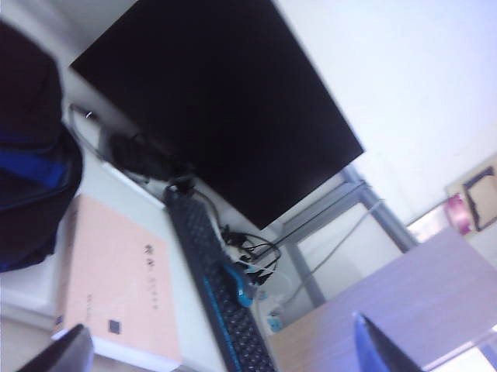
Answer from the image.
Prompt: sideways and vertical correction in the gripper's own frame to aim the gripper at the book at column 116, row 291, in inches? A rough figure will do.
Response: 6in to the left and 9in down.

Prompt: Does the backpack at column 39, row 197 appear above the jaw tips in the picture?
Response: Yes.

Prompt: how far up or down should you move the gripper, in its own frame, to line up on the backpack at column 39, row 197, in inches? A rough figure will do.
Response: 3in down.

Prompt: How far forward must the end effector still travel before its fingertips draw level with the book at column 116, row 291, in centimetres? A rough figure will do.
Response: Approx. 24cm.

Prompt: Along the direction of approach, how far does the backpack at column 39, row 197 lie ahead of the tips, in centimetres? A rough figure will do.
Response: Approx. 19cm.

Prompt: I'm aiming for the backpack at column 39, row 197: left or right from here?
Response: Left.

